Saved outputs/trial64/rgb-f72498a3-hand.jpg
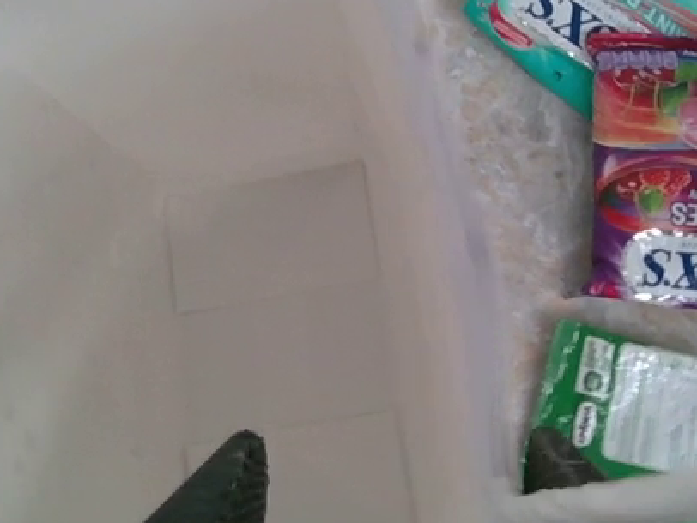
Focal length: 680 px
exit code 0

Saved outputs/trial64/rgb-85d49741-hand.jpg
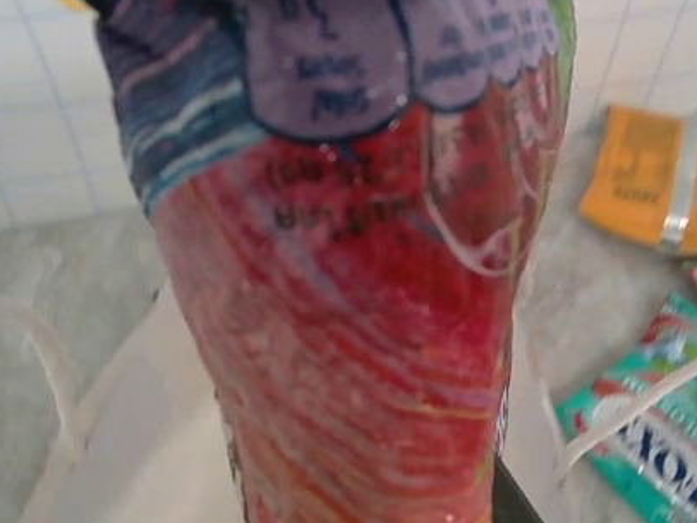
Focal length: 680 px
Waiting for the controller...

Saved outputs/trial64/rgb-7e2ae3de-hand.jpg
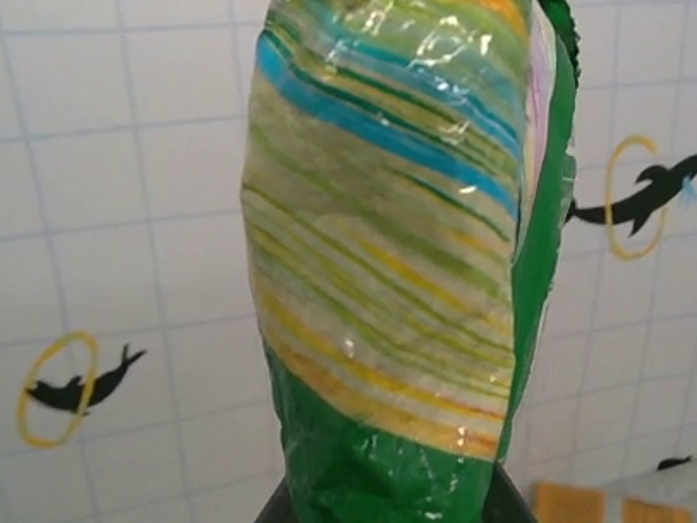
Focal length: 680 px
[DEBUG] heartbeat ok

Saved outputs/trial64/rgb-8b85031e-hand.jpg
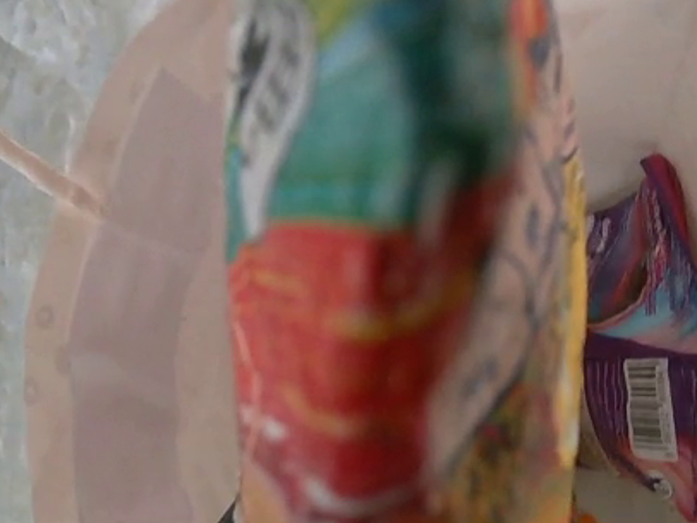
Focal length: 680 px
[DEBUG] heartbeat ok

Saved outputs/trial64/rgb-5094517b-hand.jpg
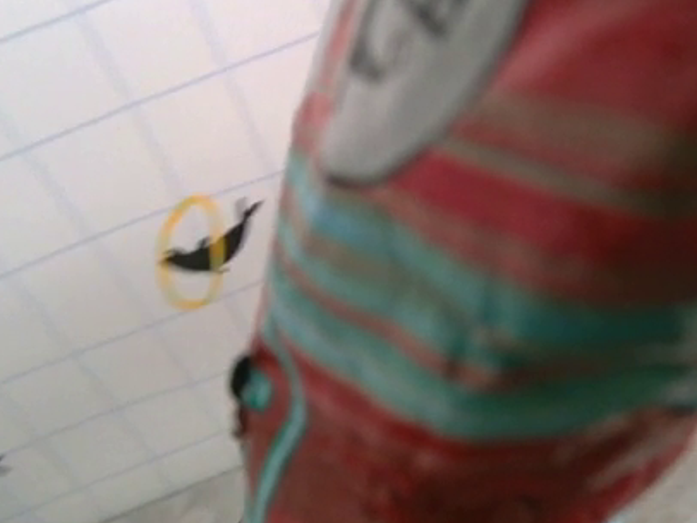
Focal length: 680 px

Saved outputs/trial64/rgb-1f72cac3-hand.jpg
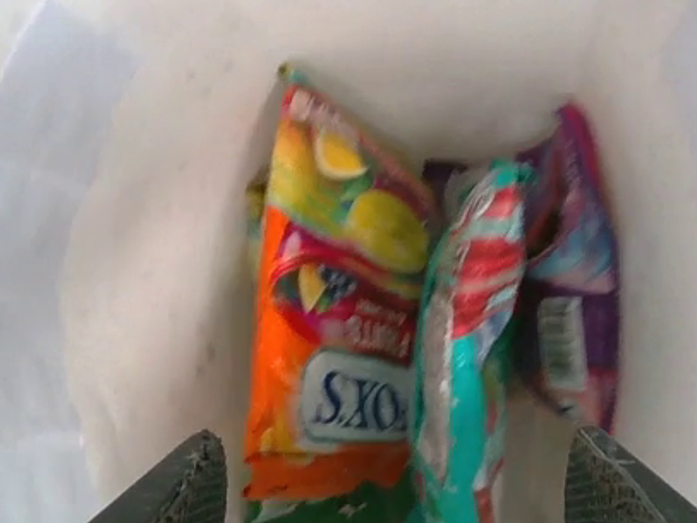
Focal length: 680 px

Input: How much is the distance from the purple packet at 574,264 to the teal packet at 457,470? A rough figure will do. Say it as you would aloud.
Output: nine centimetres
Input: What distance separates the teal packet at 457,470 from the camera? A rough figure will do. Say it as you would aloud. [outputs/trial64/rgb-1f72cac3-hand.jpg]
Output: twenty-one centimetres
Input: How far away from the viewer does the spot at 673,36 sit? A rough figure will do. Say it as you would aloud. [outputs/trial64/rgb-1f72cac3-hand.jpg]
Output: fifteen centimetres
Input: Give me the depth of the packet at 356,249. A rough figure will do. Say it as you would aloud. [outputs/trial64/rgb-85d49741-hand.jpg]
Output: five centimetres
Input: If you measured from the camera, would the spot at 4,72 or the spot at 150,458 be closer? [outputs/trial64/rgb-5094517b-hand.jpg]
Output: the spot at 4,72
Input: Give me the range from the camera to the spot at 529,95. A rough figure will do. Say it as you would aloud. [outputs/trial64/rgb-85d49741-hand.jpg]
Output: six centimetres
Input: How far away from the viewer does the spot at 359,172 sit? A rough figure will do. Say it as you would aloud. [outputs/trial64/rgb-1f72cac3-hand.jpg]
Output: twenty-eight centimetres
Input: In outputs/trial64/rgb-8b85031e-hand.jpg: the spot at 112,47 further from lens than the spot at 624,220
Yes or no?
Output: yes
